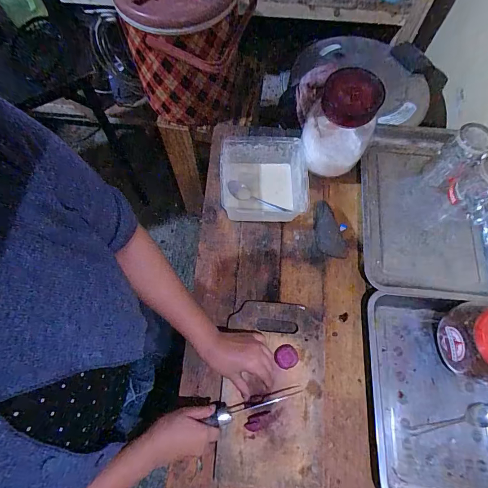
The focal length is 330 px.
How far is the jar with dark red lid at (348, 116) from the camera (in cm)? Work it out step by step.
Opposite edges: (361, 68), (322, 178)
True span ≈ 22.8 cm
Span in pixels = √((361 - 322)² + (178 - 68)²) = 117 px
Distance from the camera = focal length · true span / span in pixels = 330 · 22.8 / 117 = 64.3 cm
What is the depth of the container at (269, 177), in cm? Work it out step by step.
Opposite edges: (219, 177), (308, 177)
True span ≈ 18.4 cm
Span in pixels = 308 - 219 = 89 px
Distance from the camera = focal length · true span / span in pixels = 330 · 18.4 / 89 = 68.2 cm
